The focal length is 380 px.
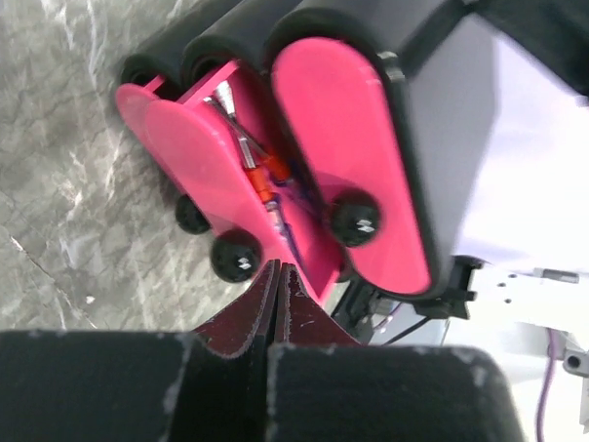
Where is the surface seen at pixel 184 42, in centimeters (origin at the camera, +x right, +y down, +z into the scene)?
(-6.3, -10.2, 21.8)

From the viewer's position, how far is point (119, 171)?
0.253 m

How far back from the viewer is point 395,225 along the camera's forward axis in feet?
0.665

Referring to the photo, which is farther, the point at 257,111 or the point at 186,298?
the point at 186,298

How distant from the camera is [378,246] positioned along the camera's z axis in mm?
224

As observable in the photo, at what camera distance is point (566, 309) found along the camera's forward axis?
17.15 inches

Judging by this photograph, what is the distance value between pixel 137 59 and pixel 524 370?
126.5 cm

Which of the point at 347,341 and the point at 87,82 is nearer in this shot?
the point at 347,341

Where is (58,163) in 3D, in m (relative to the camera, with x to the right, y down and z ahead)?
(-0.137, -0.034, 0.222)

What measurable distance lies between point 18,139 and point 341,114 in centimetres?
17.3

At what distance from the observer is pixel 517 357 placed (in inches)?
42.20

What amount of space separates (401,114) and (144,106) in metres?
0.143

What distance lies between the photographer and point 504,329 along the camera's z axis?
3.394ft

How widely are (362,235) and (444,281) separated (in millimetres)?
83

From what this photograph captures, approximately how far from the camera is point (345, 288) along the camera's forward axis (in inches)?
21.30

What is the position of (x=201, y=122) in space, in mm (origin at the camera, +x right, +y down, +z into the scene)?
(-41, -44, 170)

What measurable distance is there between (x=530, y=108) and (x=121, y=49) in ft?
2.016

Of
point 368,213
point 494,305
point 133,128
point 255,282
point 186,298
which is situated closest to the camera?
point 255,282

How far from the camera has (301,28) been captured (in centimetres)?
15.1

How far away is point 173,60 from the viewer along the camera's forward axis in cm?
20.8

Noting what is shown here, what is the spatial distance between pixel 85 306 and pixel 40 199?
7.3 cm

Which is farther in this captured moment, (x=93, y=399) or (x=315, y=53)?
(x=315, y=53)

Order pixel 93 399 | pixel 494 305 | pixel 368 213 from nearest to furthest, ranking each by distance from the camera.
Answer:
1. pixel 93 399
2. pixel 368 213
3. pixel 494 305
